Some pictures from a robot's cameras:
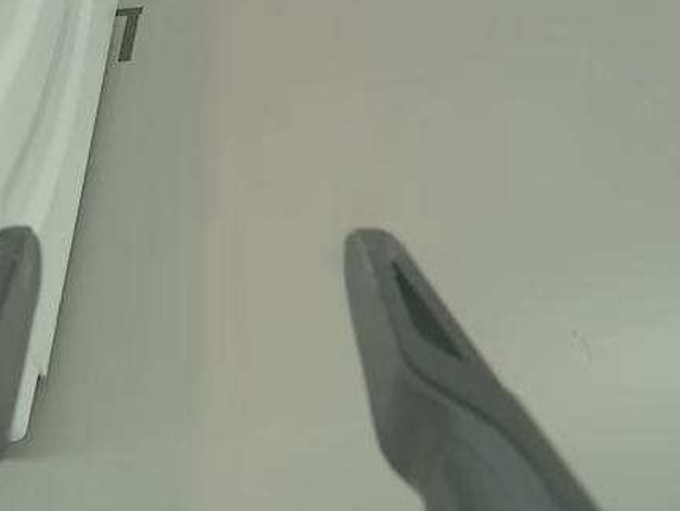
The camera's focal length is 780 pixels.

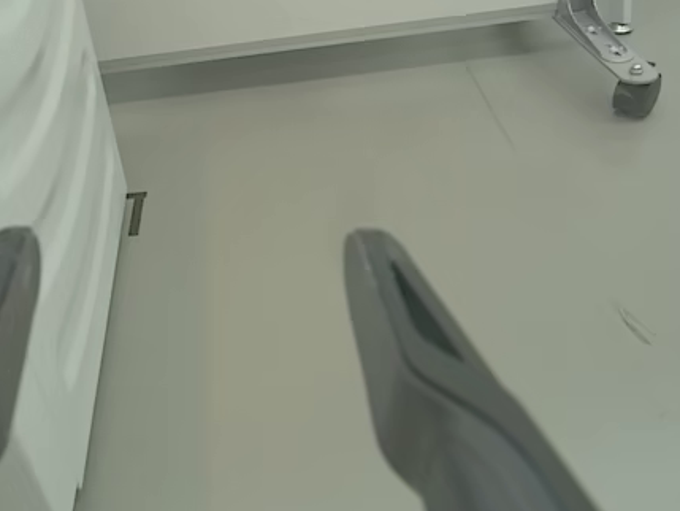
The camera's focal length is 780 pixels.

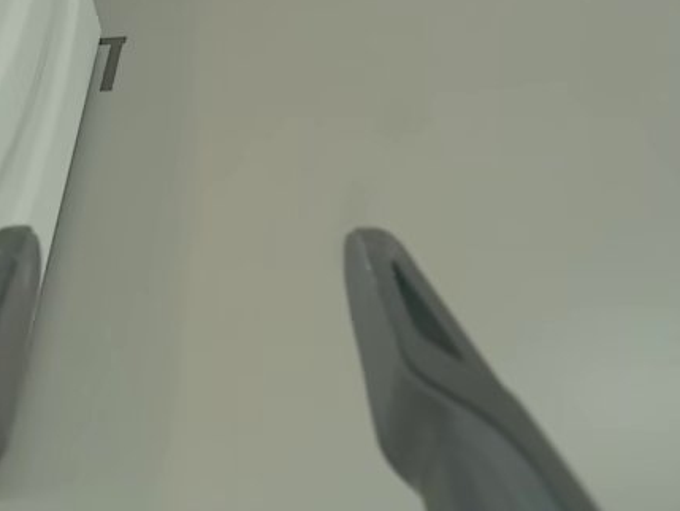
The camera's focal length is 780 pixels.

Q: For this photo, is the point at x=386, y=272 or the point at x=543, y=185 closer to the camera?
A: the point at x=386, y=272
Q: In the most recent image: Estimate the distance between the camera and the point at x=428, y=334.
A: about 10.4 cm
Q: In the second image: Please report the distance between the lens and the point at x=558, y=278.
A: about 82.5 cm
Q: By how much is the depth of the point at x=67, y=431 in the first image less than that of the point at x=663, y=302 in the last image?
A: 7.5 cm
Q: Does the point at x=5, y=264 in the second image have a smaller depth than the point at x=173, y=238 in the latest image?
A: yes
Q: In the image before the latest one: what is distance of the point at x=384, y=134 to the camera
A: about 107.2 cm
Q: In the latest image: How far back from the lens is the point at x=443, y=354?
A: about 9.9 cm
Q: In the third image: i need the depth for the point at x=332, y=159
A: about 66.3 cm
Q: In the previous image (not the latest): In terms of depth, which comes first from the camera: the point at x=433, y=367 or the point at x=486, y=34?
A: the point at x=433, y=367
